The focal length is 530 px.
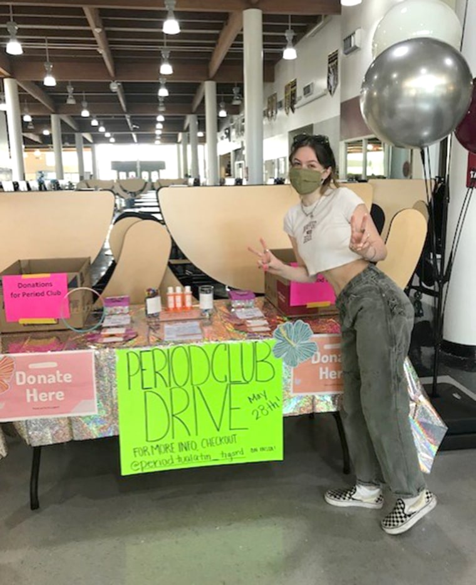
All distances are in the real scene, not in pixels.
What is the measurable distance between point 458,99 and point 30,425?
1984mm

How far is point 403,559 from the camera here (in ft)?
5.74

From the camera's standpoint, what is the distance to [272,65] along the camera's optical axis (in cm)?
1295

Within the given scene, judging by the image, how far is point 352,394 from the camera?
197 cm

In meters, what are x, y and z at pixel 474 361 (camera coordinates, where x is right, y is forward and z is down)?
(1.61, 3.60, 0.47)

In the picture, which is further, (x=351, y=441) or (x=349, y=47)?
(x=349, y=47)

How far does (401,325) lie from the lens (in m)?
1.76

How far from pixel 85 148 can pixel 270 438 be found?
3567cm

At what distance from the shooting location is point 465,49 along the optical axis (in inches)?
128

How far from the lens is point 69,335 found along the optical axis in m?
2.04

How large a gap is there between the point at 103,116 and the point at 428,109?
21.8m

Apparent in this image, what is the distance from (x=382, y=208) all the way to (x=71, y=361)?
259cm

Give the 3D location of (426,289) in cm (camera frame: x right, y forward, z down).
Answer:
(148, 416, -2)

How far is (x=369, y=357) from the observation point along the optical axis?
179cm

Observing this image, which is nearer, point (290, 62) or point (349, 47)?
point (349, 47)

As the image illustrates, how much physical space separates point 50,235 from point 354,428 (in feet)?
5.86

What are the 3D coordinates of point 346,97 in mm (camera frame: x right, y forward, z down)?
(1664, 8141, -3005)

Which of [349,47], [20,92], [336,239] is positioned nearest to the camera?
[336,239]

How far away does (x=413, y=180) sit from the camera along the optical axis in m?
4.01

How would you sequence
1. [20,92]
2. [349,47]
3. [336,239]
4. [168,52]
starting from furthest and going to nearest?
[20,92] → [168,52] → [349,47] → [336,239]

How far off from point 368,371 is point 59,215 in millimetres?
1791

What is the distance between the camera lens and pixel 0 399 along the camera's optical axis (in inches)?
72.4

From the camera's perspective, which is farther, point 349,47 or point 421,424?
point 349,47
